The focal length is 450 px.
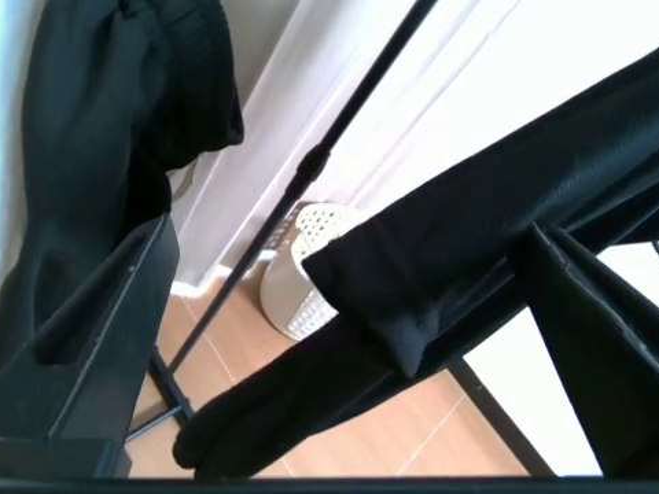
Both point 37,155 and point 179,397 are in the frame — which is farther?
point 179,397

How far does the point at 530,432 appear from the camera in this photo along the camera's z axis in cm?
155.2

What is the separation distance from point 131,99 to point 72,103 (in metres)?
0.021

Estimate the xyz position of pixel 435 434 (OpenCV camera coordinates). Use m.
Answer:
(0.354, 0.626, 1.495)

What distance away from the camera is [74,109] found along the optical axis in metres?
0.157

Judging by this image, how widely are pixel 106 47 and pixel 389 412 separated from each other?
1464 mm

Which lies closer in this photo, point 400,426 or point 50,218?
point 50,218

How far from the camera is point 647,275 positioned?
1274mm

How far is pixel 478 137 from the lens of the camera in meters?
1.397

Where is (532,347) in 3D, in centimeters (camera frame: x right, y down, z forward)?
(66.6, 33.3, 148.5)

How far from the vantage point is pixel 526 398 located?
1533 millimetres

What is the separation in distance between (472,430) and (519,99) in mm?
1112

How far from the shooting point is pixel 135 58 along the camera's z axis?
0.561 ft

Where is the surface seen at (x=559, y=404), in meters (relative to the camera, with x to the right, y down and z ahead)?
(0.749, 0.514, 1.469)

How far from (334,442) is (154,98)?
1.282m

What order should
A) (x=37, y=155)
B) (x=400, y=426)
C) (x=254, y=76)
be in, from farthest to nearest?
(x=400, y=426), (x=254, y=76), (x=37, y=155)

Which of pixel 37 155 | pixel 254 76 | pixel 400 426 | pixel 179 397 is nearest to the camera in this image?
pixel 37 155

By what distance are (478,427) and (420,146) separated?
1015 mm

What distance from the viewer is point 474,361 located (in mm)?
1634

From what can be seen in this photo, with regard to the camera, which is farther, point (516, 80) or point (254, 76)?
point (516, 80)

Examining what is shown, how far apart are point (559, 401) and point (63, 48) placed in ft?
5.440

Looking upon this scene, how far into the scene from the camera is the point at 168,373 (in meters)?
1.112

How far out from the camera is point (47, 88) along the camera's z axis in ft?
0.512
